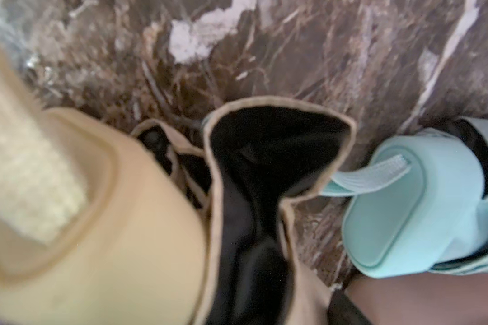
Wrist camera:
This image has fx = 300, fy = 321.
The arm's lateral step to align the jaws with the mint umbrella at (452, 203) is 0.076 m to the right.
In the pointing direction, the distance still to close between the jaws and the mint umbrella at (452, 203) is 0.016 m.
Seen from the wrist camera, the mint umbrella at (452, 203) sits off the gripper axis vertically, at 0.025 m up.
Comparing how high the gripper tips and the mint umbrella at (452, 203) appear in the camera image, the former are lower.
